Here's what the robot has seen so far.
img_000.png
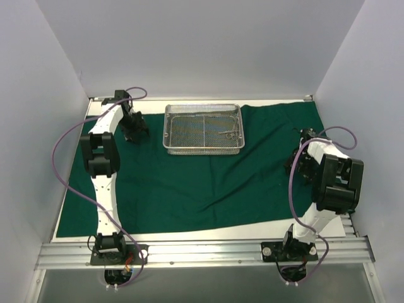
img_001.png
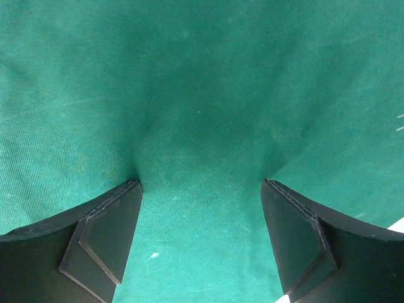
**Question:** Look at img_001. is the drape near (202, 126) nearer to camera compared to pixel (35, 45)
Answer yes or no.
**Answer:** no

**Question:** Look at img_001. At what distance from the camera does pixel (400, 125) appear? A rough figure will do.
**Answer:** about 14 cm

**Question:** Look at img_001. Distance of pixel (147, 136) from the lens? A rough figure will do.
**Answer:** about 13 cm

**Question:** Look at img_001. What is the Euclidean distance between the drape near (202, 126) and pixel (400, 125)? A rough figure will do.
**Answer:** about 12 cm

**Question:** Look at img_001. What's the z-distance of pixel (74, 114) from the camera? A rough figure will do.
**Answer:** about 12 cm

